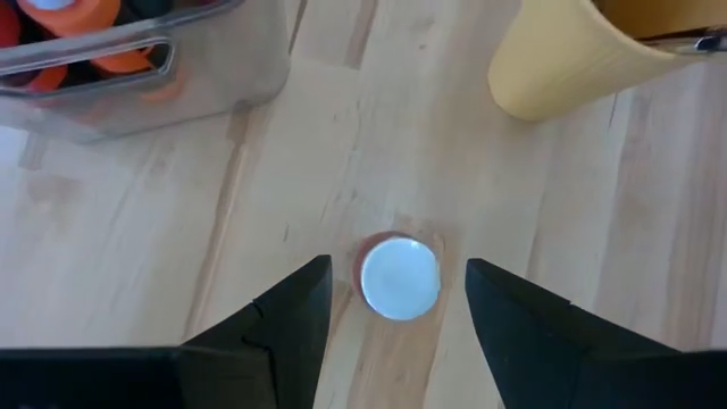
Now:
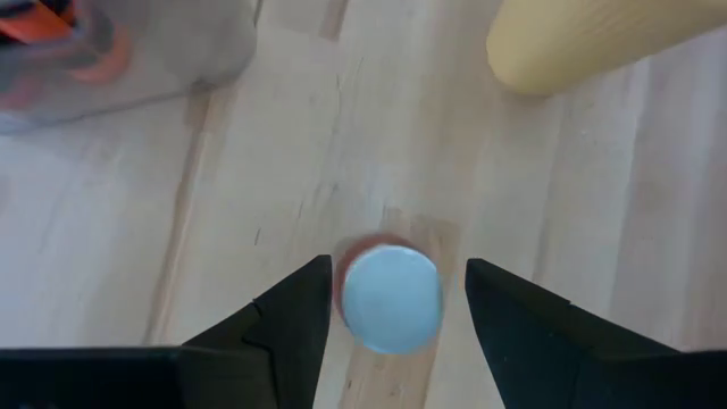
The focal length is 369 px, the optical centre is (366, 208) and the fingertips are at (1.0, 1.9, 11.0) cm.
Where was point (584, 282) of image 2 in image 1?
[573, 280]
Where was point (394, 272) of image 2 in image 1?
[401, 260]
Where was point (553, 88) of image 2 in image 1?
[546, 115]
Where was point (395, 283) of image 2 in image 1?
[404, 267]
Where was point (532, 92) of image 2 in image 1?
[527, 118]
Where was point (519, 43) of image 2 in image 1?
[515, 77]
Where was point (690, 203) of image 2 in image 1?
[670, 217]
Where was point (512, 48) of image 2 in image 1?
[510, 80]
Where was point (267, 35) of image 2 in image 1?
[300, 63]
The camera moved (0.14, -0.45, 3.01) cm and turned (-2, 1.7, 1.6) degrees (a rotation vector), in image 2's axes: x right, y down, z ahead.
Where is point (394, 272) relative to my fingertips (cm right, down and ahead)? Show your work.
In image 1: (401, 260)
Lens distortion: small
Corrected for the turn = (401, 260) rotated by (2, -1.7, -1.6) degrees = (391, 246)
Disparity in y = 246 - 272 = -26 px
Pixels from centre = 246 - 208 = 38 px
Depth = (focal length * move down - pixels from centre * move ahead) / disparity = (369 * (-0.45) - 38 * 3.01) / (-26) = (-166.05 - 114.38) / (-26) = -280.43 / (-26) = 10.8 cm
Right of the camera = (x - centre x) * depth / focal length = (394 - 366) * 10.8 / 369 = 0.8 cm
Down from the camera = (y - centre y) * depth / focal length = (272 - 208) * 10.8 / 369 = 1.9 cm
Offset = (right, down, depth) - fingertips = (0.8, 1.9, 10.8) - (1.0, 1.9, 11.0) = (-0.2, 0.0, -0.2) cm
Is that point where the fingertips would close? yes
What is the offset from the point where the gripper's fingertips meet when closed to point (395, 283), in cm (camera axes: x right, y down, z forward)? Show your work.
In image 1: (404, 267)
Lens distortion: small
Corrected for the turn = (404, 267) rotated by (2, -1.7, -1.6) degrees = (394, 253)
Disparity in y = 253 - 283 = -30 px
Pixels from centre = 253 - 208 = 45 px
Depth = (focal length * move down - pixels from centre * move ahead) / disparity = (369 * (-0.45) - 45 * 3.01) / (-30) = (-166.05 - 135.45) / (-30) = -301.5 / (-30) = 10.1 cm
Right of the camera = (x - centre x) * depth / focal length = (395 - 366) * 10.1 / 369 = 0.8 cm
Down from the camera = (y - centre y) * depth / focal length = (283 - 208) * 10.1 / 369 = 2.1 cm
Offset = (right, down, depth) - fingertips = (0.8, 2.1, 10.1) - (1.0, 1.9, 11.0) = (-0.2, 0.2, -0.9) cm
Is that point where the fingertips would close? yes
